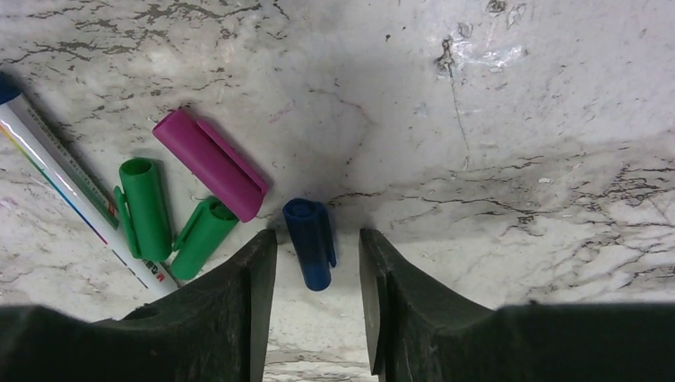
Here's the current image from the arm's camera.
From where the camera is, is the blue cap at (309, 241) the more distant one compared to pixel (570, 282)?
No

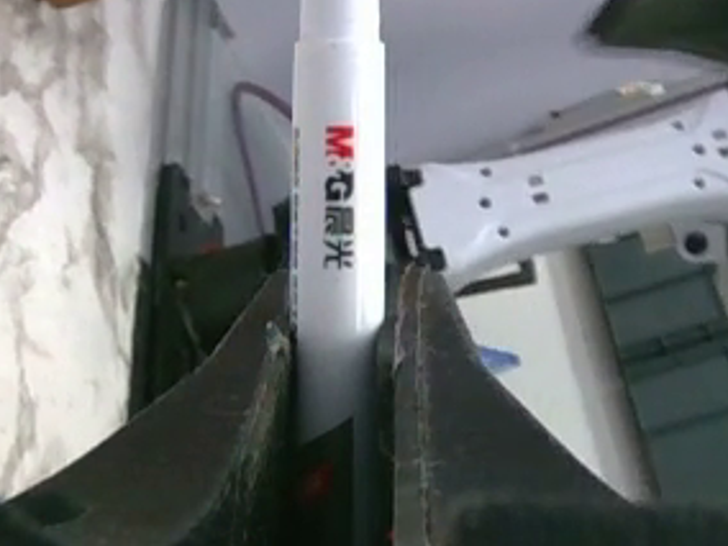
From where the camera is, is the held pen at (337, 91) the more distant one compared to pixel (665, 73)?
No

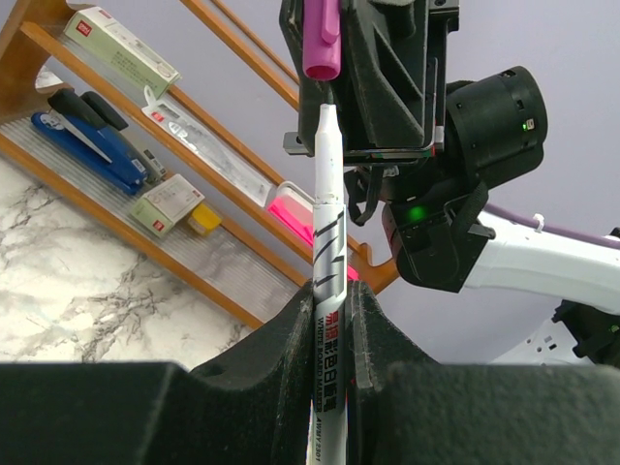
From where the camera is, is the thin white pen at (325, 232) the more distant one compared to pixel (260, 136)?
No

